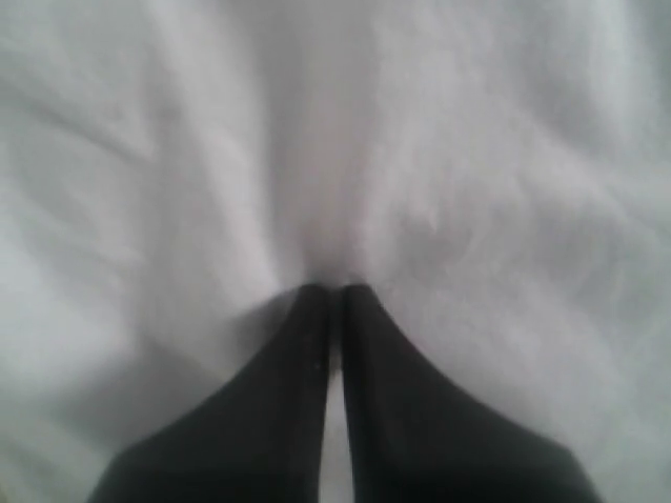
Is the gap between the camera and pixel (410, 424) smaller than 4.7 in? yes
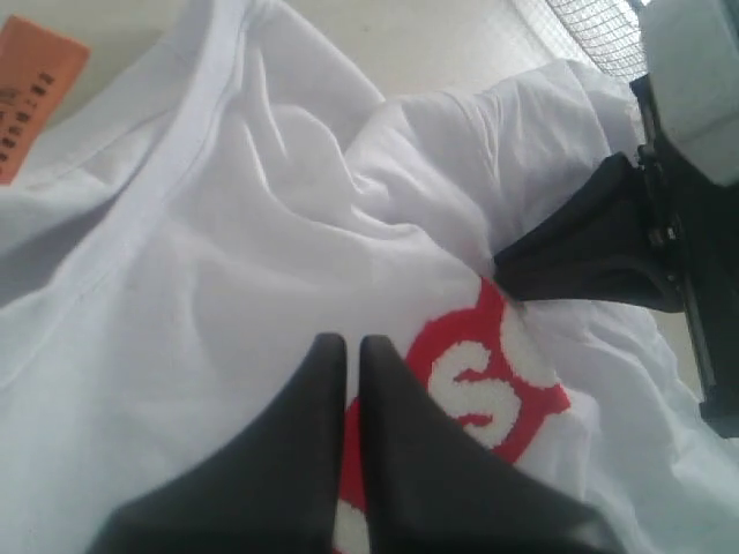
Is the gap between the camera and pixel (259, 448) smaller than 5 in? yes
